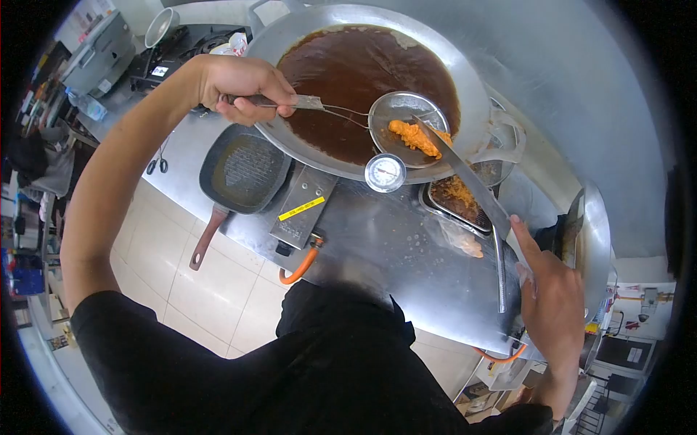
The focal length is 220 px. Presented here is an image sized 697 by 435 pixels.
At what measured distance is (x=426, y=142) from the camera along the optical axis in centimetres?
33.3

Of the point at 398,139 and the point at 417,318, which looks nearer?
the point at 398,139

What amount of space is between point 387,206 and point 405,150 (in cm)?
24.4

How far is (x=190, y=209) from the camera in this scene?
0.535 meters

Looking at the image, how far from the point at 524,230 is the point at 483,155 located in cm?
18.4

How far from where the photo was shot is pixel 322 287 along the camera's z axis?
54.5 centimetres

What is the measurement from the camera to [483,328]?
610 millimetres

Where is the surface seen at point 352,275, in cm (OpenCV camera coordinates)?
(3.1, 14.4, 58.1)

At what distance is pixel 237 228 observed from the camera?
55.9cm

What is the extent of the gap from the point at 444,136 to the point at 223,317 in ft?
5.473

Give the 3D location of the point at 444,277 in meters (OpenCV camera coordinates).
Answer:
(0.307, 0.166, 0.603)

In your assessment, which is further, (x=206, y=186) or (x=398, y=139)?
(x=206, y=186)

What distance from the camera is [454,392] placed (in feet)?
4.506

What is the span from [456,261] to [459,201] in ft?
0.618

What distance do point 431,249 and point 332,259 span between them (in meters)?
0.283

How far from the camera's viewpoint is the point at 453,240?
1.881ft

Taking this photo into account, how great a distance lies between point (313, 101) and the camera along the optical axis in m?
0.250

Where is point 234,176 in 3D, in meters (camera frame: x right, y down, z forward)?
(-0.298, -0.125, 0.566)

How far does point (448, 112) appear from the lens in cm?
39.4

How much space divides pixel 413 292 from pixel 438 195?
27.9 centimetres
